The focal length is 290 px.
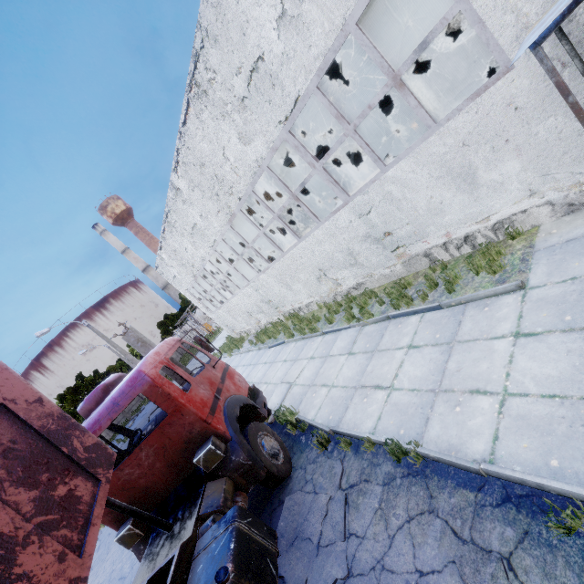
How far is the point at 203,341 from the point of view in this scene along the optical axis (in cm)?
629

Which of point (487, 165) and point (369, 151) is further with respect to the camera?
point (369, 151)

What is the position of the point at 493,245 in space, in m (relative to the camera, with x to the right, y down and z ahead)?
(4.07, -0.95, 5.91)

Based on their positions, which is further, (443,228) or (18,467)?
(443,228)

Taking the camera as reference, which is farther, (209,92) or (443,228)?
(209,92)

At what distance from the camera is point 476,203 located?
19.9ft

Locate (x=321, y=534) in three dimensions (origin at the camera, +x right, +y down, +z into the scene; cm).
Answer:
(45, 370, 446)

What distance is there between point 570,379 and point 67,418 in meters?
5.72

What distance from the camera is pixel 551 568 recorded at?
2.49 m

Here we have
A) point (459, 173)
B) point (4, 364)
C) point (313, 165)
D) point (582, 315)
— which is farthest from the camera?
point (313, 165)

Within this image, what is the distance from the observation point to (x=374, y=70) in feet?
68.9

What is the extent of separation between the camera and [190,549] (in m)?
3.97

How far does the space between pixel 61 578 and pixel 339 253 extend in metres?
8.58

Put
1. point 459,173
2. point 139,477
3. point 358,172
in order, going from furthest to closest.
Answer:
point 358,172, point 459,173, point 139,477

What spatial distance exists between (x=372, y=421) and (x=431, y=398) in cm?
118

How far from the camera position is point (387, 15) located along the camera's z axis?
1531 centimetres

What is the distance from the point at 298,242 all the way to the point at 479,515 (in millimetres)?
8331

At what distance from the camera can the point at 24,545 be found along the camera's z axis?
2.21m

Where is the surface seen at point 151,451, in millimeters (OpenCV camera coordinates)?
(-2449, 2784, 5105)

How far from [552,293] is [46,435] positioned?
670 cm

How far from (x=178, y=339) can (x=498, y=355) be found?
5.99 meters

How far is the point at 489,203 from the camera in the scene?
233 inches

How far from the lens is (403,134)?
12000 mm
